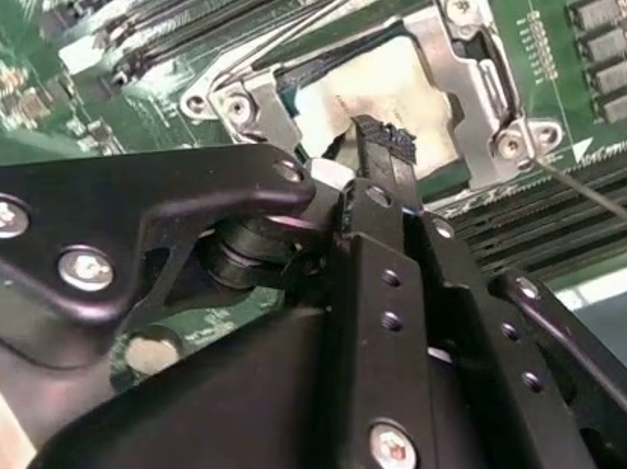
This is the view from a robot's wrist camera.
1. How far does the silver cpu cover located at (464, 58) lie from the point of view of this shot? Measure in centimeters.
17 cm
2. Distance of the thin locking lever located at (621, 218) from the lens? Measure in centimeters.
20 cm
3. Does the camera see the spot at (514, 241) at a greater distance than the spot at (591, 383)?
yes
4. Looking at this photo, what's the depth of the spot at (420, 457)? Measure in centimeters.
6 cm
